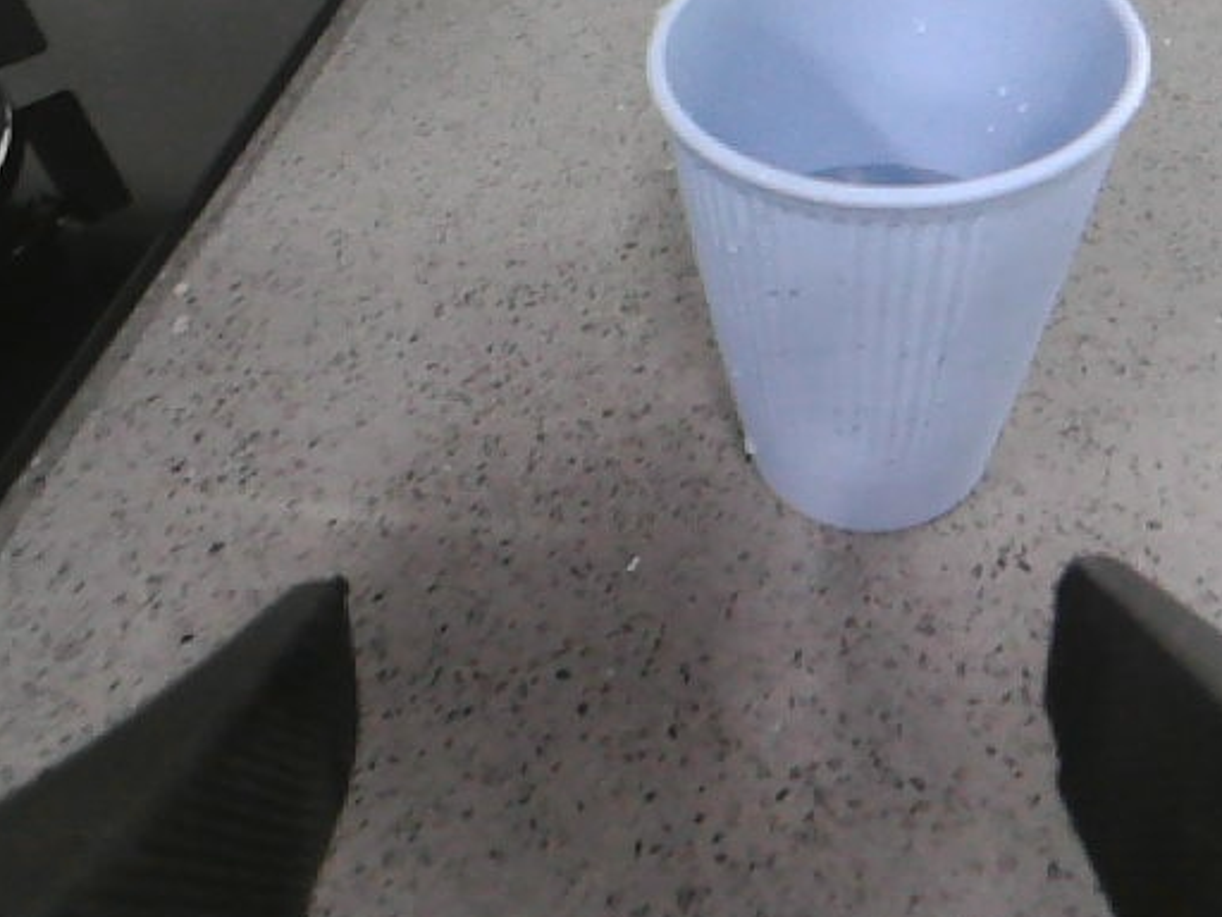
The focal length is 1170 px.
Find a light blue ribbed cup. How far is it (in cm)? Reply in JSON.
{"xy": [898, 99], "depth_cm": 24.2}
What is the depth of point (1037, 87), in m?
0.219
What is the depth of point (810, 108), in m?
0.241
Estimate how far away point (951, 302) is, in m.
0.188
